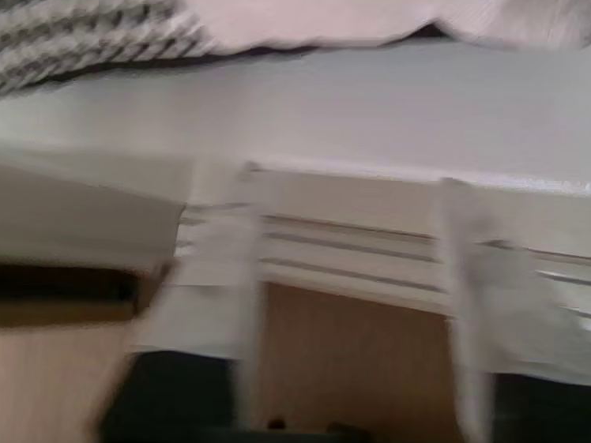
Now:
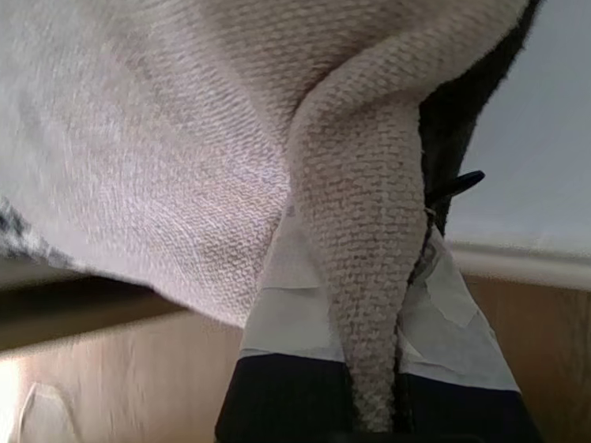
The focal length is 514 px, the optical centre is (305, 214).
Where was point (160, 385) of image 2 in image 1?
[21, 413]
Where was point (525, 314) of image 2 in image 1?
[429, 344]
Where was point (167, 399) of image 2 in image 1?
[26, 430]
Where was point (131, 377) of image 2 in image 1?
out of view
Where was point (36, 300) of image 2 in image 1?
out of view
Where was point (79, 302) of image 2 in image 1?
out of view
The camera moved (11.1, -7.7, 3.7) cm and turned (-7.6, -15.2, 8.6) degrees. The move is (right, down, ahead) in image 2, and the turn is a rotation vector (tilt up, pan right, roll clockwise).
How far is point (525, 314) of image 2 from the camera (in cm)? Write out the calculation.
Match in image 1: (429, 344)
Lens distortion: small
Without the rotation = (429, 344) rotated by (7.6, 15.2, -8.6) degrees = (597, 251)
Shift in x = 597 − 525 = 72 px
Pixels from centre = 597 − 305 = 292 px
Depth = (focal length × move right − pixels from centre × move ahead) / shift = (514 × 11.1 − 292 × 3.7) / 72 = (5705.4 − 1080.4) / 72 = 4625 / 72 = 64.2 cm
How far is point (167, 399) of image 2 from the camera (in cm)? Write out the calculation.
Match in image 1: (26, 430)
Lens distortion: small
Without the rotation = (26, 430) rotated by (7.6, 15.2, -8.6) degrees = (216, 363)
Shift in x = 216 − 167 = 49 px
Pixels from centre = 216 − 305 = -89 px
Depth = (focal length × move right − pixels from centre × move ahead) / shift = (514 × 11.1 − (-89) × 3.7) / 49 = (5705.4 − (-329.3)) / 49 = 6034.7 / 49 = 123.2 cm
